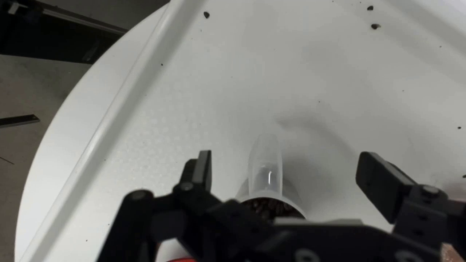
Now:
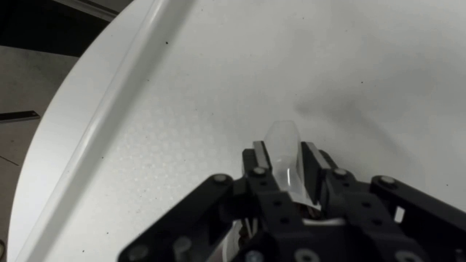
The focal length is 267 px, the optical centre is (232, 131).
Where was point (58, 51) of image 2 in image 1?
[57, 58]
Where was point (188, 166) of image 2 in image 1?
[179, 167]
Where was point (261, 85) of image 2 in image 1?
[241, 102]
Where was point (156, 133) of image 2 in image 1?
[152, 139]
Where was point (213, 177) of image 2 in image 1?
on the gripper
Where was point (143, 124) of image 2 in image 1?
[141, 132]
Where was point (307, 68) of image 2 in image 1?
[277, 89]
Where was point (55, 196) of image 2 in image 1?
[63, 192]
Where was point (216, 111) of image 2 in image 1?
[203, 122]
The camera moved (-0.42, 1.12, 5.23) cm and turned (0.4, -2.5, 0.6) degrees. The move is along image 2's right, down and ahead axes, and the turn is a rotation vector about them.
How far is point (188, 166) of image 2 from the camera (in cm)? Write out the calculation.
Same point in image 1: (179, 167)
Lens distortion: small
With the camera's turn undone = (179, 167) rotated by (-0.4, 2.5, -0.6) degrees = (191, 169)
Parallax in x = 191 - 188 = 3 px, too small to triangulate
Depth by eye ≈ 26.6 cm
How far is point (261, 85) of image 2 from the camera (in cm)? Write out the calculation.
Same point in image 1: (241, 102)
Lens distortion: small
With the camera's turn undone = (241, 102) rotated by (-0.4, 2.5, -0.6) degrees = (252, 104)
Parallax in y = 104 - 85 = 19 px
Pixels from centre = 104 - 131 = -27 px
Depth = (focal length · move down - pixels from centre · move ahead) / parallax = (267 · 1.12 - (-27) · 5.23) / 19 = (299.04 - (-141.21)) / 19 = 440.25 / 19 = 23.2 cm
